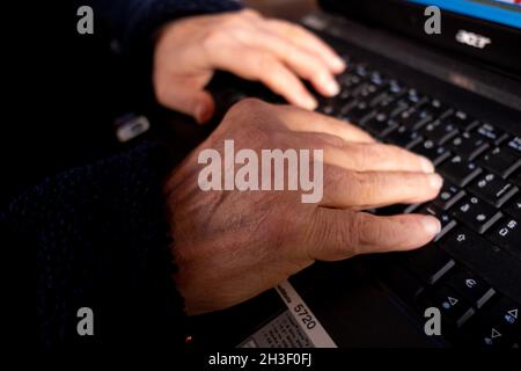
Is the spot at 298,270 nearer the camera than the spot at 430,57, or is it the reverse? -> spot at 298,270
Is the separation between the keyboard key located at 449,305 and the camera under 0.57 m? Reply YES or NO. -> YES.
Judge whether the spot at 155,260 lies more than 0.19 m away from the camera. Reply YES or NO. -> YES.
Give the 3D distance separating the keyboard key located at 449,305 and the spot at 430,57. (Unit: metres) Just the number. -> 0.135
